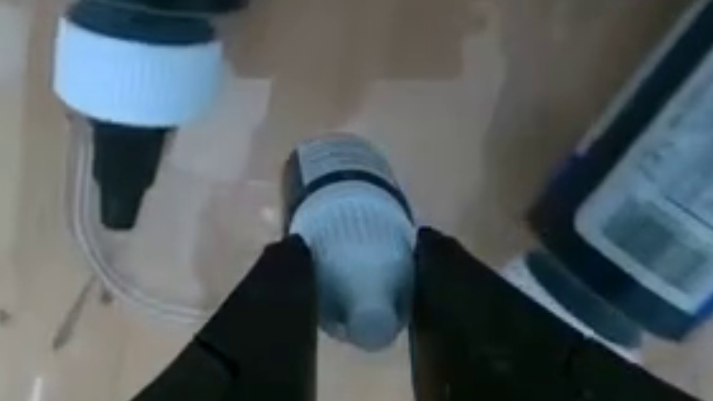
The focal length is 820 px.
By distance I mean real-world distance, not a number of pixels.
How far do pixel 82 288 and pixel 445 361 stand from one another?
123mm

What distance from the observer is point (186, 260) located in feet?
0.60

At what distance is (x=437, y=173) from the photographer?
177mm

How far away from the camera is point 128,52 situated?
0.425 feet

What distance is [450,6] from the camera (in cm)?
16.1

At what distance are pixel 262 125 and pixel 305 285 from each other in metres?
0.09

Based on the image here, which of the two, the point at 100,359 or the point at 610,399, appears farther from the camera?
the point at 100,359

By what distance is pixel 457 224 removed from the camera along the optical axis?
18.2 centimetres

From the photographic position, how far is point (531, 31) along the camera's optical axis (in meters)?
0.16

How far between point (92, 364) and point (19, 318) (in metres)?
0.02

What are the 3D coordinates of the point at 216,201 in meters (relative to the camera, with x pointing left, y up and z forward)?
(0.031, 0.000, 0.178)

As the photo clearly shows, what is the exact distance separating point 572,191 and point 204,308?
0.09 meters

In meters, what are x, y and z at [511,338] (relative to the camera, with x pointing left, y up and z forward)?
(-0.014, -0.012, 0.078)

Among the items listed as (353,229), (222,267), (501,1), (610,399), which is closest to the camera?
(610,399)

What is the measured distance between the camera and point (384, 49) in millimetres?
165

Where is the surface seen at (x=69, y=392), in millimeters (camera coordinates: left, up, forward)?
(70, -47, 199)

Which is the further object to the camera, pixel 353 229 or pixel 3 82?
pixel 3 82

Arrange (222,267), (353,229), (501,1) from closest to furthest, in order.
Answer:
(353,229) < (501,1) < (222,267)

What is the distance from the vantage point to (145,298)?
188 millimetres

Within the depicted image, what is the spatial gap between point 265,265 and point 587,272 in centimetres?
8.0

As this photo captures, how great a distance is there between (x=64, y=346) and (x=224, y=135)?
6.7cm

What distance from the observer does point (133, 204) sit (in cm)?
15.3

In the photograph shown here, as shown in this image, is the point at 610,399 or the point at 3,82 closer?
the point at 610,399
